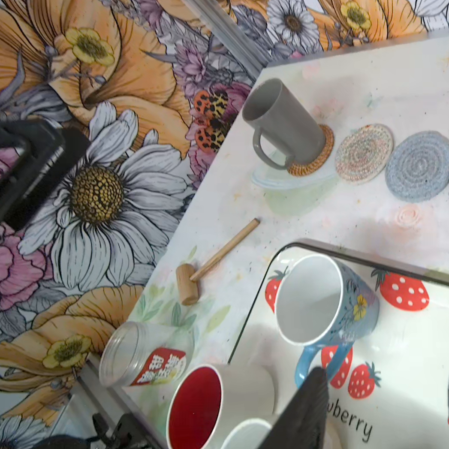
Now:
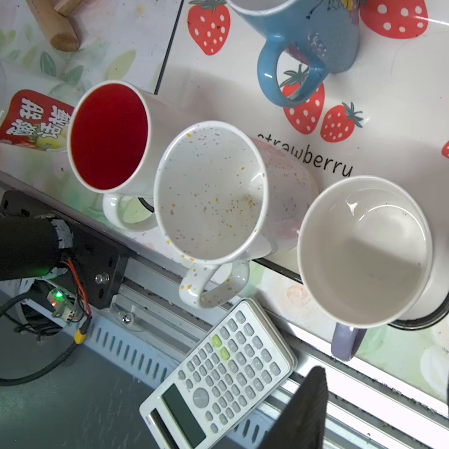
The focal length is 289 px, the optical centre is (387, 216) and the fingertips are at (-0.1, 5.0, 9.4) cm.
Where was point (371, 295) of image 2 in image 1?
out of view
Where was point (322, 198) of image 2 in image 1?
out of view
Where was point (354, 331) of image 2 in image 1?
out of view
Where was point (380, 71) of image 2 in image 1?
[394, 337]
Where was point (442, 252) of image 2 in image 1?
out of view
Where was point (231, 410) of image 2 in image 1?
out of view
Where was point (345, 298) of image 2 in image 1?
out of view
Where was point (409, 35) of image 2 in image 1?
[415, 308]
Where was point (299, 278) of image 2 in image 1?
out of view
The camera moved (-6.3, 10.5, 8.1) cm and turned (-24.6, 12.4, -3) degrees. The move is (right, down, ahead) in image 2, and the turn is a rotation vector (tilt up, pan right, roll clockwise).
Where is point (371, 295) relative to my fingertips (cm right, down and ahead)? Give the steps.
Same point in image 1: out of view, so can't triangulate
Estimated depth ≈ 22.6 cm
Right of the camera ≈ -1.3 cm
Down from the camera ≈ 5.8 cm
From the fingertips = (right, down, depth) - fingertips = (-1.3, 5.8, 22.6) - (-0.1, 5.0, 9.4) = (-1.2, 0.8, 13.2) cm
Between the fingers? no
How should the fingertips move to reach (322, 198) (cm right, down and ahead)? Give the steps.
Same point in image 1: out of view, so can't triangulate
Estimated depth ≈ 18.2 cm
Right of the camera = (x - centre x) · depth / focal length = (322 - 387) · 18.2 / 289 = -4.1 cm
Down from the camera = (y - centre y) · depth / focal length = (198 - 216) · 18.2 / 289 = -1.1 cm
From the fingertips = (right, down, depth) - fingertips = (-4.1, -1.1, 18.2) - (-0.1, 5.0, 9.4) = (-4.0, -6.1, 8.8) cm
Between the fingers? no
